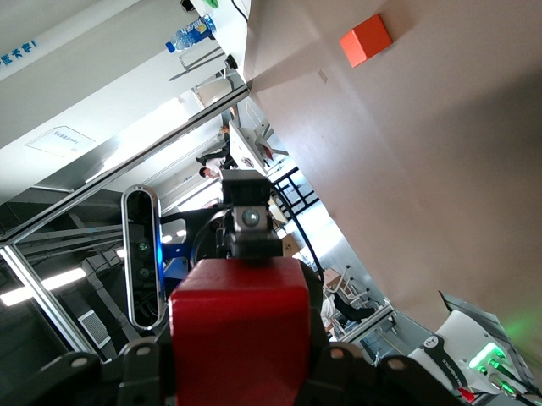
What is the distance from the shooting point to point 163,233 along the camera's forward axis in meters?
0.34

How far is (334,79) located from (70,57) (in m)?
2.22

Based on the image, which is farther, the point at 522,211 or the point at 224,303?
the point at 522,211

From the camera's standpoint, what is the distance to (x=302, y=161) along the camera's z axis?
127.4 cm

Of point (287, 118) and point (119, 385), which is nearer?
point (119, 385)

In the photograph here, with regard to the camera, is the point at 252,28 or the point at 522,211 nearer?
the point at 522,211

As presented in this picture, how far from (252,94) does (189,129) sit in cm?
29.1

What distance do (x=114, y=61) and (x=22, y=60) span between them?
1.796ft

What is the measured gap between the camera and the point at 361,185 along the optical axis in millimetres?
898

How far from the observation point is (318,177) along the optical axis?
3.958 ft

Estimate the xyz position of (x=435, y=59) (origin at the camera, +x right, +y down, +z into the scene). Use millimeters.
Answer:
(214, -191, 428)

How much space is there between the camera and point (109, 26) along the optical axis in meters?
2.19

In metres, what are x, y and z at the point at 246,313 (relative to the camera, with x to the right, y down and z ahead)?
(-0.010, 0.040, 0.119)

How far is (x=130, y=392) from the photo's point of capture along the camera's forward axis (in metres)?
0.09

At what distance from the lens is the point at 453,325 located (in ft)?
2.48

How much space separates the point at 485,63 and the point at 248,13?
0.70 metres

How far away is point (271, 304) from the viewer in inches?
4.69

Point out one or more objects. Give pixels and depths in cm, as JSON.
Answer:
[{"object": "block", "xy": [242, 330], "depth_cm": 11.9}]
